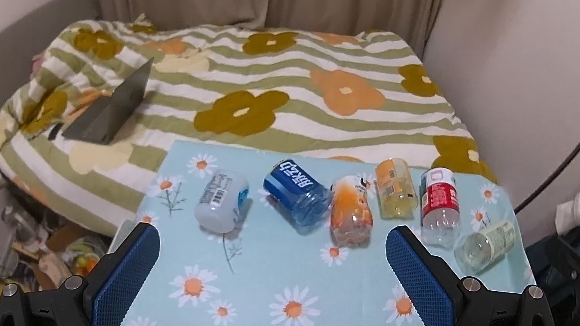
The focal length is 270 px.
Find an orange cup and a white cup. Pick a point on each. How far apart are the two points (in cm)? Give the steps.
Orange cup: at (351, 211), depth ~ 34.3 cm
White cup: at (221, 200), depth ~ 34.7 cm
Offset in the image plane ~ 17.3 cm
Depth offset = 34.7 - 34.3 = 0.4 cm
Straight-line distance = sqrt(offset in the image plane**2 + depth offset**2) = sqrt(17.3**2 + 0.4**2) = 17.3 cm
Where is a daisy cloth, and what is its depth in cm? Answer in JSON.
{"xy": [276, 274], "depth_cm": 33.4}
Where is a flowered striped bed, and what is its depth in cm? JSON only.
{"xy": [276, 91], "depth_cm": 90.3}
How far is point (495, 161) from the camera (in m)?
0.778
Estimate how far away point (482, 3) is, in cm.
77.4
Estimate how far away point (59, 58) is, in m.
0.814
